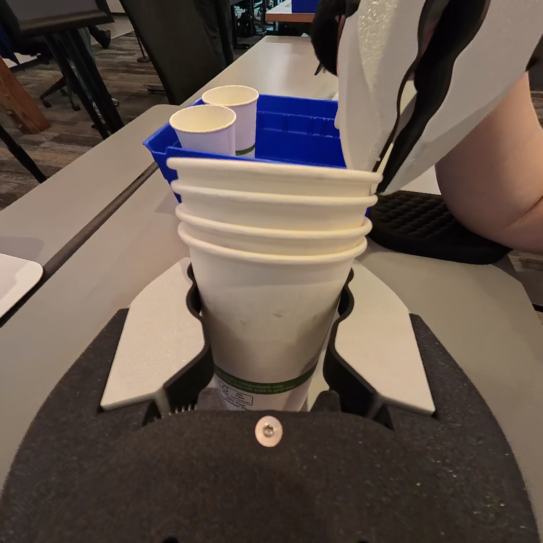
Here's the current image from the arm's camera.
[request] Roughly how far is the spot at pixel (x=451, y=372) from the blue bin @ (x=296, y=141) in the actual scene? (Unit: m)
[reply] 0.442 meters
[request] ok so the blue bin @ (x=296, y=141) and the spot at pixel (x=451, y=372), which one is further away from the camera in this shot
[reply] the blue bin @ (x=296, y=141)
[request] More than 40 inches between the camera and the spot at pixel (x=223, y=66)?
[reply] yes
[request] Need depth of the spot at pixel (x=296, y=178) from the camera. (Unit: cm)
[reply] 6.5 centimeters
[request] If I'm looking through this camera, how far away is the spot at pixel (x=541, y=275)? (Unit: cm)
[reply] 41.7 centimeters
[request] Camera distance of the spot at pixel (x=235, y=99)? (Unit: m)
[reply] 0.387 meters
